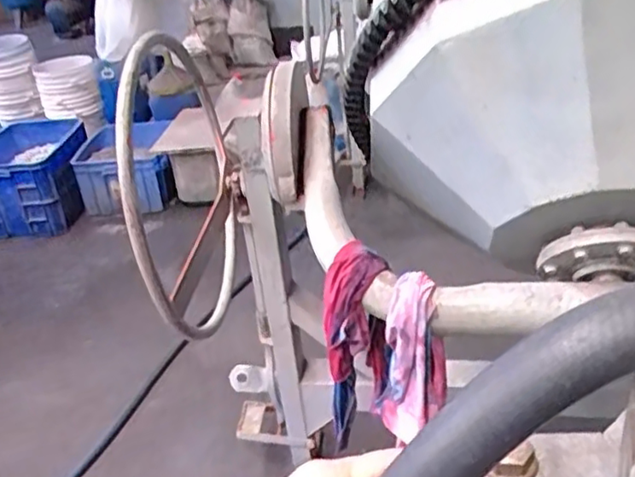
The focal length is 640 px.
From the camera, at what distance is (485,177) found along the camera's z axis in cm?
102.1

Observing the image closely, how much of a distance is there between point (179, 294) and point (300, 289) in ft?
1.20

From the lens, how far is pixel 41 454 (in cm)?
186.9

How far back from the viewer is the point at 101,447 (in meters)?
1.94

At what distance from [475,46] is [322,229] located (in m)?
0.41

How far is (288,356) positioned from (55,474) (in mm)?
863

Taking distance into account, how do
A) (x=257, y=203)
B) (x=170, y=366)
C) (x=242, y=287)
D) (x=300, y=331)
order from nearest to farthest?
(x=257, y=203)
(x=300, y=331)
(x=170, y=366)
(x=242, y=287)

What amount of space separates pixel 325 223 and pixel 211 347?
3.730ft

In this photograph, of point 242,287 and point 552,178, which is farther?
point 242,287

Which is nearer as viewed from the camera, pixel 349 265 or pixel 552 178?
pixel 552 178

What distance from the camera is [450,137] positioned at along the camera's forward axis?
1.03 m

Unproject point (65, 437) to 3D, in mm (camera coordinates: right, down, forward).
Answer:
(-761, 600, 1920)

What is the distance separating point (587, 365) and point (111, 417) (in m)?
2.01

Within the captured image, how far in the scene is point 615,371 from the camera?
183mm

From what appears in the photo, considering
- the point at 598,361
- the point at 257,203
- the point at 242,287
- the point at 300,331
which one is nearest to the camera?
the point at 598,361

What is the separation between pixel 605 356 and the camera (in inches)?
7.14

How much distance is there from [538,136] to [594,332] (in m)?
0.83

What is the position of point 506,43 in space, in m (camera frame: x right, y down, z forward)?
(0.274, -0.282, 0.920)

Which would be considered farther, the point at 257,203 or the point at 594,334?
the point at 257,203

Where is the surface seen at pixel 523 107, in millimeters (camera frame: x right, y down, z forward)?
(309, -196, 953)

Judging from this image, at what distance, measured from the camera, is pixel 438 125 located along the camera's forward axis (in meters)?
1.03

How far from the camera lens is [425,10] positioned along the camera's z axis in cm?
102.5

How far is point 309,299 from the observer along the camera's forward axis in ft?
4.79
